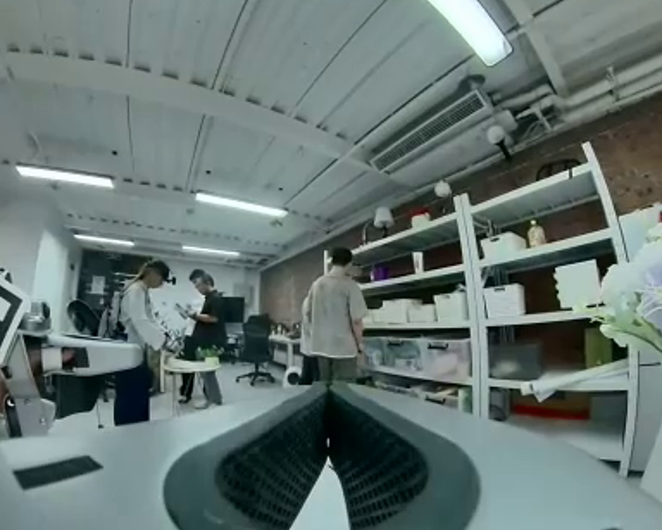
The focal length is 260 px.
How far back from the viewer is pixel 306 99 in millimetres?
1986

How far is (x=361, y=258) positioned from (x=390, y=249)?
44.1cm

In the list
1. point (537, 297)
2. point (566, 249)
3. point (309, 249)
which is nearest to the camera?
point (566, 249)

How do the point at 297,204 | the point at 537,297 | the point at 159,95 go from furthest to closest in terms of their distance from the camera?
the point at 297,204, the point at 537,297, the point at 159,95

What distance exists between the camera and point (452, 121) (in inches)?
74.08

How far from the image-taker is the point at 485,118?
5.822 ft

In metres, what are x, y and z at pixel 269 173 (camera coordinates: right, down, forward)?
(-0.771, -1.150, 3.105)

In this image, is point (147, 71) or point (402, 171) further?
point (402, 171)

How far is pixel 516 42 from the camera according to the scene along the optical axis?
126.4 cm

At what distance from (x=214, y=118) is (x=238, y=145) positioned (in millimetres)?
453

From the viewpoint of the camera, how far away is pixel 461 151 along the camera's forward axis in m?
2.178

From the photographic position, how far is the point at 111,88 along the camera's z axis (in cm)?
134.0

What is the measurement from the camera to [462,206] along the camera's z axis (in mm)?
1858

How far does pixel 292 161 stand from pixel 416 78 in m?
1.629

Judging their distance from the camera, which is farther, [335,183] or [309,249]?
[309,249]

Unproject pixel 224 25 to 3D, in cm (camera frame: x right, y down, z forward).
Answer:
(-69.5, -156.8, 125.0)

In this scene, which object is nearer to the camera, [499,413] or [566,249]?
[566,249]

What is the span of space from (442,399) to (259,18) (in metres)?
2.949

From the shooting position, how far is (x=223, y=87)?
5.820ft

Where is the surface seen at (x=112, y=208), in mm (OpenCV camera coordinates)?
(-3773, -958, 3642)

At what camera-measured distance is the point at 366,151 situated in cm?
265.7

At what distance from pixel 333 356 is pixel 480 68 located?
2577 mm

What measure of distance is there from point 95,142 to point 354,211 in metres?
3.591
